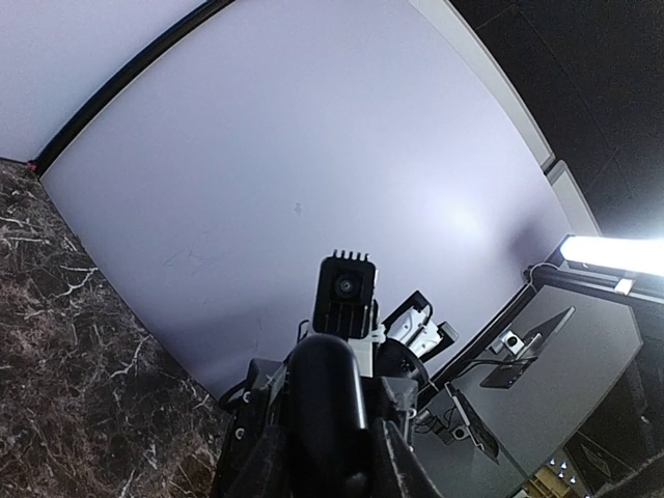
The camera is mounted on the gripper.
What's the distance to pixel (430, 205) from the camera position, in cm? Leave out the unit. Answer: 76.0
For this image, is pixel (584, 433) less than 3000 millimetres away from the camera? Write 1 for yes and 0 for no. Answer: 0
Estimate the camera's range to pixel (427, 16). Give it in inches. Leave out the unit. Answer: 36.0
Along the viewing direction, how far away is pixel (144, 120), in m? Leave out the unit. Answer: 0.689
